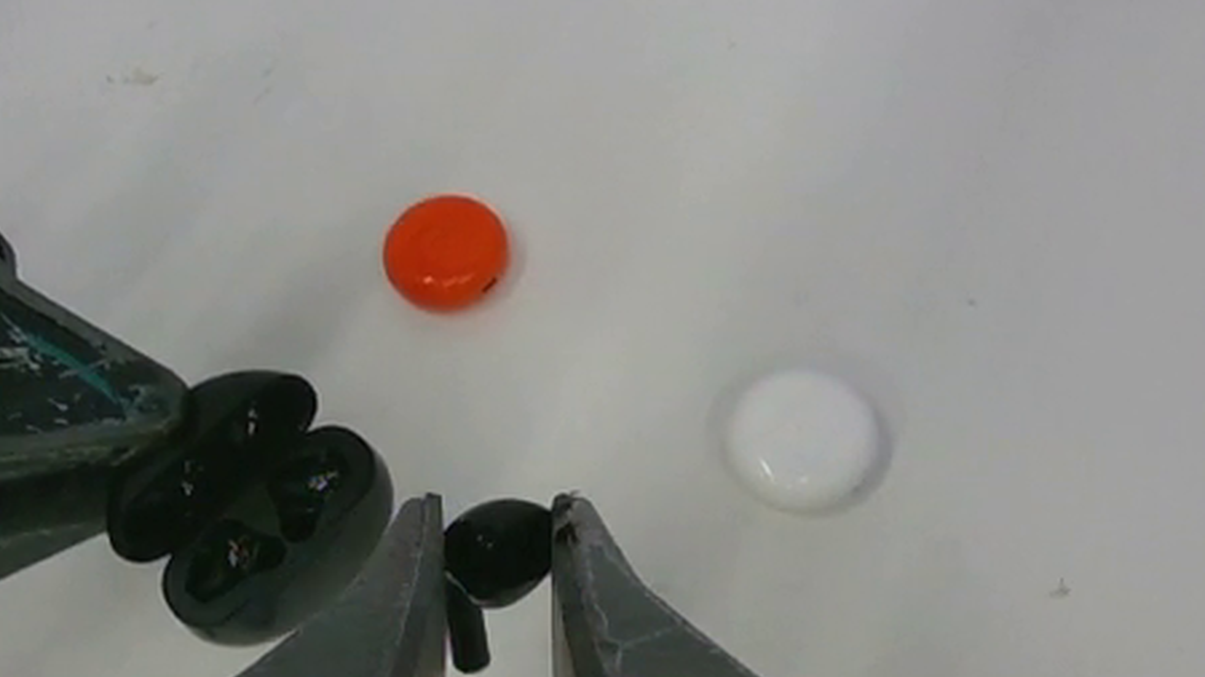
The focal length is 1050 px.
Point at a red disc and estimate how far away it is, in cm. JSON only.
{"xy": [448, 247], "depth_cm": 39.9}
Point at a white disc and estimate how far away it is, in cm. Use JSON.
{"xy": [799, 434], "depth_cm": 33.8}
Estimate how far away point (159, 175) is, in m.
0.466
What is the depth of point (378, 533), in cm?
20.6
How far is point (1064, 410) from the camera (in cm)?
34.8
